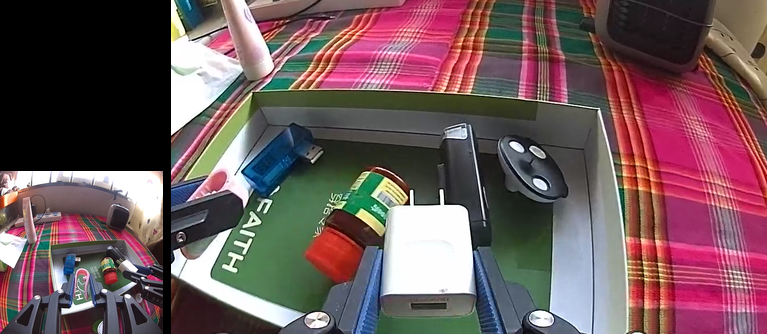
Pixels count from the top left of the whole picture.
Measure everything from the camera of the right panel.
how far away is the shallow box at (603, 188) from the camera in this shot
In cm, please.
15.5 cm
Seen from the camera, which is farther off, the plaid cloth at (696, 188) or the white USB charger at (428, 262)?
the plaid cloth
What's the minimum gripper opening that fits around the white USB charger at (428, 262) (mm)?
31 mm
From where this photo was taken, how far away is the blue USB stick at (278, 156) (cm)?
20.2 cm
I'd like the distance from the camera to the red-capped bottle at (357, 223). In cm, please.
14.4 cm
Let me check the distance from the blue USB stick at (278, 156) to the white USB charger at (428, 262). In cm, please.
13.9 cm
